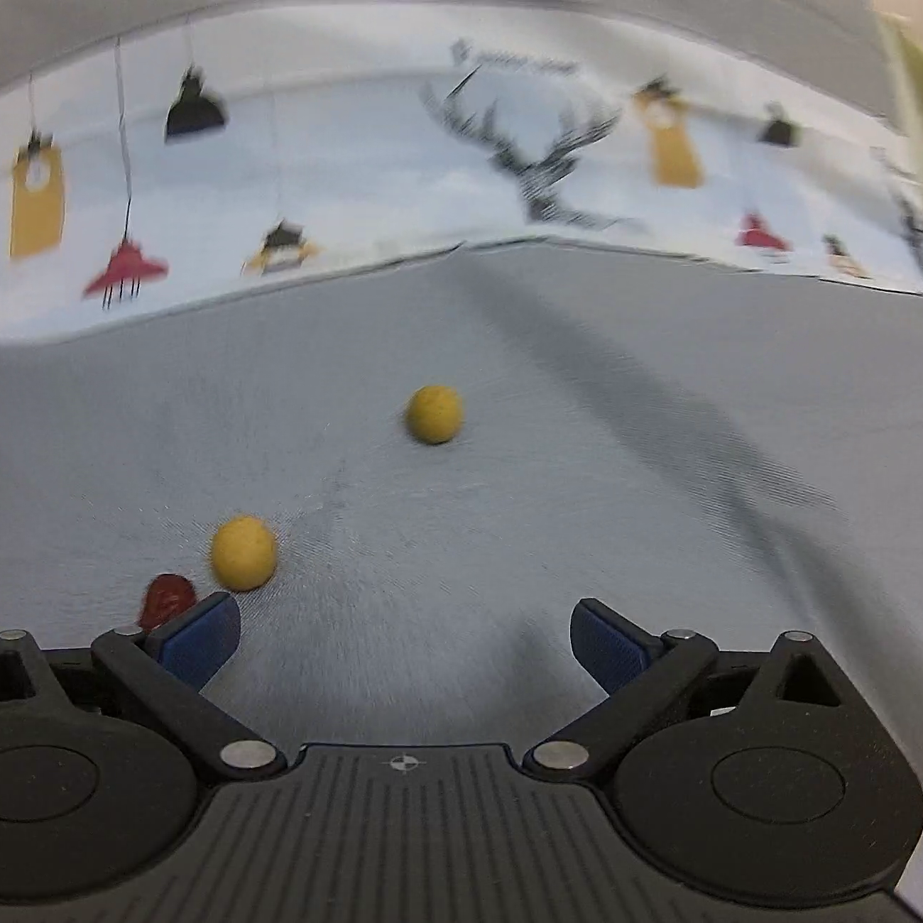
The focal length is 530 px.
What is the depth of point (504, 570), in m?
0.18
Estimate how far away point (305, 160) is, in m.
0.38
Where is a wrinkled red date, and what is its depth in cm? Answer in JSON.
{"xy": [172, 594], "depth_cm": 16.8}
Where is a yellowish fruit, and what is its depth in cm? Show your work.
Position in the image: (243, 552)
Opposite edges: (243, 515), (243, 591)
Size in pixels = 591 - 515 = 76 px
Physical size: about 2.7 cm
Depth = focal length * physical size / size in pixels = 530 * 2.7 / 76 = 18.8 cm
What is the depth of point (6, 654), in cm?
7.0
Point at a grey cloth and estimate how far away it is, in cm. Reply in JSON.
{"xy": [736, 456], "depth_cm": 20.8}
